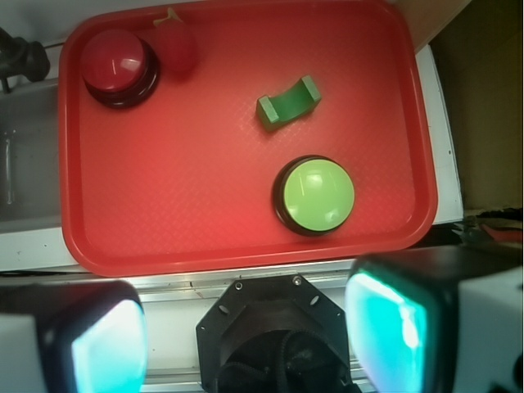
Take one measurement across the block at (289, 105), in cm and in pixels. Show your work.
Real size ≈ 3.2 cm
Edge pixels: (283, 93), (296, 119)
Size in the image = √((296 - 283)² + (119 - 93)²) = 29 px
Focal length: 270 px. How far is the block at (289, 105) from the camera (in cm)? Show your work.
Distance from the camera = focal length × real size / size in the image = 270 × 3.2 / 29 = 29.8 cm
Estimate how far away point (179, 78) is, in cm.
30.7
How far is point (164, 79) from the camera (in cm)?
30.6
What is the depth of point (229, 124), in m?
0.305
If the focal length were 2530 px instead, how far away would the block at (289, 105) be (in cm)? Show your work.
Distance from the camera = focal length × real size / size in the image = 2530 × 3.2 / 29 = 279.2 cm
